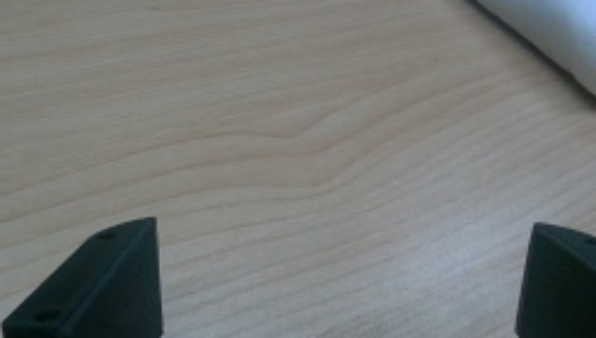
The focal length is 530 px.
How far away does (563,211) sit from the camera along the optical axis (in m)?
0.166

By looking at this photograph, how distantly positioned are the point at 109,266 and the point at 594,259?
75mm

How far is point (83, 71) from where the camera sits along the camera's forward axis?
8.29 inches

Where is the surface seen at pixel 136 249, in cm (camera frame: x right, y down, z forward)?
(-2.7, 1.3, 8.6)

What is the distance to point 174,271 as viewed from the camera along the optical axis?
0.464ft

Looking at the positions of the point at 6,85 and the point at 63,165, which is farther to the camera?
the point at 6,85

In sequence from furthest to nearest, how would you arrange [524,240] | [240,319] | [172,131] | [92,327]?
1. [172,131]
2. [524,240]
3. [240,319]
4. [92,327]

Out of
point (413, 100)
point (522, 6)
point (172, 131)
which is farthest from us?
point (522, 6)

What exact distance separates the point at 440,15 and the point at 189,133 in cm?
14.4

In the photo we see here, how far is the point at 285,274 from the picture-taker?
14.3 centimetres

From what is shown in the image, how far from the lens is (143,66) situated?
0.215 m

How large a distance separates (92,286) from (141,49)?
0.171m

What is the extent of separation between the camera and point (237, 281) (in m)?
0.140

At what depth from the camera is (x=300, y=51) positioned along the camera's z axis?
0.229 m

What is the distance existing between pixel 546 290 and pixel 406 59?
0.506ft

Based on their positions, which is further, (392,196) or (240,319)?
(392,196)

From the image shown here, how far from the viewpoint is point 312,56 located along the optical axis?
22.6cm

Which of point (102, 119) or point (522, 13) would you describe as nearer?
point (102, 119)

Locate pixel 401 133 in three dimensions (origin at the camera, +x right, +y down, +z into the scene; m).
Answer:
(0.037, -0.012, 0.191)

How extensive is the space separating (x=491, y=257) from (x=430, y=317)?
0.030m

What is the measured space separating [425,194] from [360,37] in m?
0.099

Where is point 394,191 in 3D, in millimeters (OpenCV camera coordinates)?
(31, 8, 169)

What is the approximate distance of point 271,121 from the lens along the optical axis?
0.192 m
